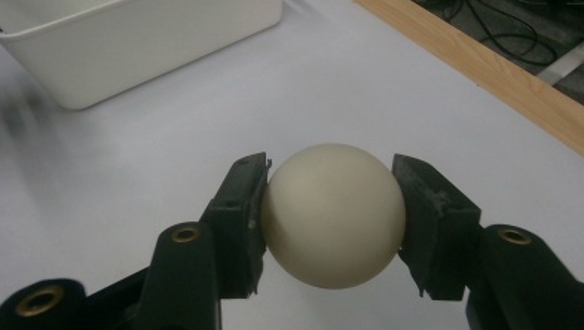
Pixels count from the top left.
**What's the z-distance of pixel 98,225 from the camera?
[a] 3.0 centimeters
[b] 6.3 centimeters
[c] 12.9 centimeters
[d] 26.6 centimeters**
[d]

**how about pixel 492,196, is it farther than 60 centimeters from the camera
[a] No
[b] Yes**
[a]

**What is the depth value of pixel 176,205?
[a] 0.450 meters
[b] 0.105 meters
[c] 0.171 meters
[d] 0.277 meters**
[d]

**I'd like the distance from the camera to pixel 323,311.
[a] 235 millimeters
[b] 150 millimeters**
[a]

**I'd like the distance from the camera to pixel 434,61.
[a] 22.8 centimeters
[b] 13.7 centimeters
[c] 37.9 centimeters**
[c]

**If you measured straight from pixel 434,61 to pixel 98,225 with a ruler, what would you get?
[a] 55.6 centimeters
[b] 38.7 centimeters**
[b]

